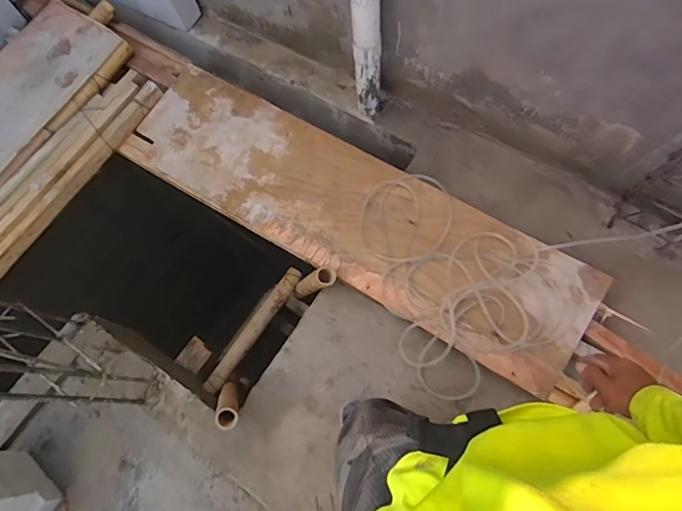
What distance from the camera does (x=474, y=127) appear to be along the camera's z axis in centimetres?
152.1

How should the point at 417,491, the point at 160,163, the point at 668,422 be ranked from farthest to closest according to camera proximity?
1. the point at 160,163
2. the point at 668,422
3. the point at 417,491

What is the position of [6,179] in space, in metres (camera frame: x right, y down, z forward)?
(-1.122, -0.255, 1.604)

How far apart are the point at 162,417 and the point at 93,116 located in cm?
103.9

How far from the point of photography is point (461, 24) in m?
1.212

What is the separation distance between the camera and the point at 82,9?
75.31 inches

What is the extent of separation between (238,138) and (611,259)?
1238 mm

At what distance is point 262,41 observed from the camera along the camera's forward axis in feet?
5.925

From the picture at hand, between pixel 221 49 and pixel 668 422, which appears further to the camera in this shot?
pixel 221 49

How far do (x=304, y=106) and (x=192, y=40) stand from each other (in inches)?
21.85

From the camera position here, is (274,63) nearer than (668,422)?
No

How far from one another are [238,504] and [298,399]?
0.322 meters

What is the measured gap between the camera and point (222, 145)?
1.586 m

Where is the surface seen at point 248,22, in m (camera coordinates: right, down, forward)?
(-0.349, -0.880, 1.799)

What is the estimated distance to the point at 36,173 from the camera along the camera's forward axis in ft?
5.315

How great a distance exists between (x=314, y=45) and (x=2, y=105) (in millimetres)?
1112

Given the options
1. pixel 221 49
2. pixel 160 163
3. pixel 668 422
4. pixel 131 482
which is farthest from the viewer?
pixel 221 49

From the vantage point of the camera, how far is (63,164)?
1.649 metres

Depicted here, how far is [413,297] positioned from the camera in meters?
1.335

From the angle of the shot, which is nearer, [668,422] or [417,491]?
[417,491]

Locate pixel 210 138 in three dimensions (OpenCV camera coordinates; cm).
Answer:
(-43.7, -39.1, 159.4)

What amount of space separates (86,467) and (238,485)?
0.529 meters

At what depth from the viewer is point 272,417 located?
1370mm
